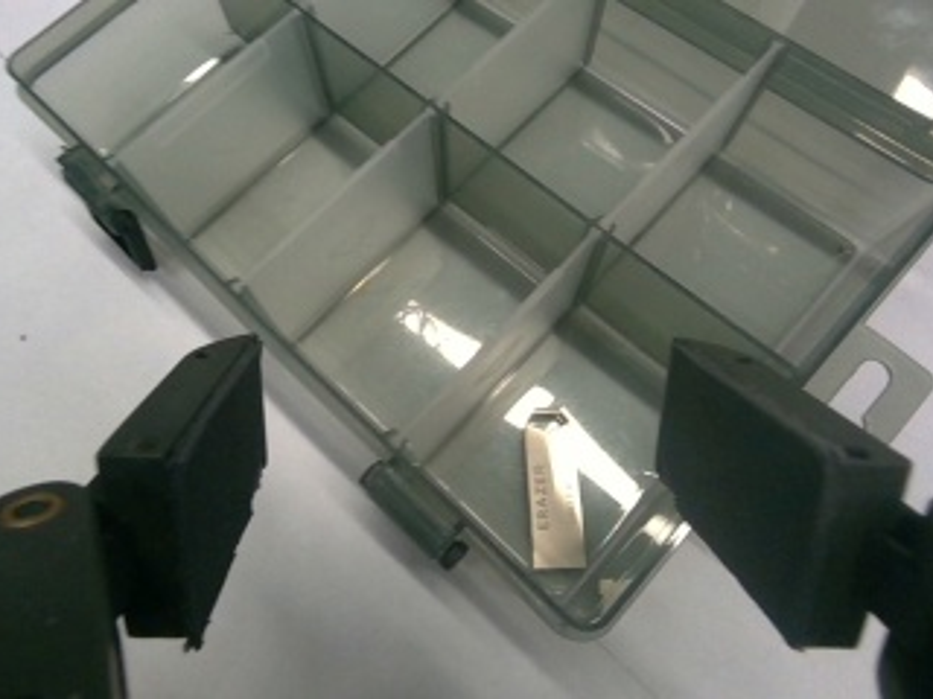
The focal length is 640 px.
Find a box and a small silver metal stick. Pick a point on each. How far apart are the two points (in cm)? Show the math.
Box: at (444, 149), depth ~ 15.9 cm
Small silver metal stick: at (552, 484), depth ~ 15.3 cm
Gap across the image ~ 8.7 cm
Depth gap = 15.9 - 15.3 = 0.6 cm
Total distance = sqrt(gap across the image**2 + depth gap**2) = sqrt(8.7**2 + 0.6**2) = 8.7 cm
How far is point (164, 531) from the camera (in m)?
0.064
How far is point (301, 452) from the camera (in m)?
0.166
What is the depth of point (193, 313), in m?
0.182
